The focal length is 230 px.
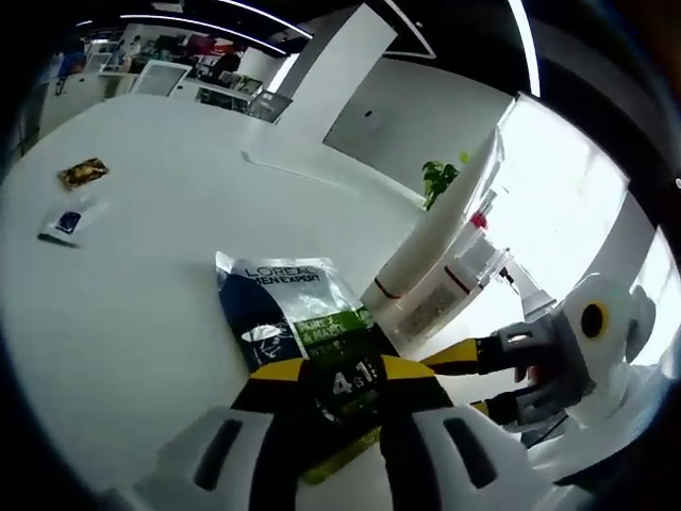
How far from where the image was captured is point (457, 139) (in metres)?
2.167

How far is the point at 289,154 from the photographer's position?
498mm

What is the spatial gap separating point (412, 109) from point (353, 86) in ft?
2.778

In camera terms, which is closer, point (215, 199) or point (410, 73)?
point (215, 199)

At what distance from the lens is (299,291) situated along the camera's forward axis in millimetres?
172

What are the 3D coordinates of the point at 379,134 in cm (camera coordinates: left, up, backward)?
(-49.0, 170.3, -281.3)

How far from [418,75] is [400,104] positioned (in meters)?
0.643

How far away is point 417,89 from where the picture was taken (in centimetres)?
241.4

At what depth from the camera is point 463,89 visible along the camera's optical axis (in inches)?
79.26

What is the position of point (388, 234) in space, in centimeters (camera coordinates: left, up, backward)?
(-8.3, 3.9, -41.3)

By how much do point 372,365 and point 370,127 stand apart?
3379mm

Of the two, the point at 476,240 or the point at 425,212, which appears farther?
the point at 425,212

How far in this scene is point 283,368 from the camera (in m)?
0.096

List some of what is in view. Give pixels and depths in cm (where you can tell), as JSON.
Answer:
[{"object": "tall white tubes", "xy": [442, 250], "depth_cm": 15.8}, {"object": "white table", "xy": [138, 287]}, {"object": "flat green-and-black foil sachet", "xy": [303, 330], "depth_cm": 14.3}]

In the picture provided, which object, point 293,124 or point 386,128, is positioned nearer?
point 293,124

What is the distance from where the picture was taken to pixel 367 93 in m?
2.904

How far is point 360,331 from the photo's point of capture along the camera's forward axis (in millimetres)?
171

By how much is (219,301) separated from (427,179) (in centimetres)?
104.8
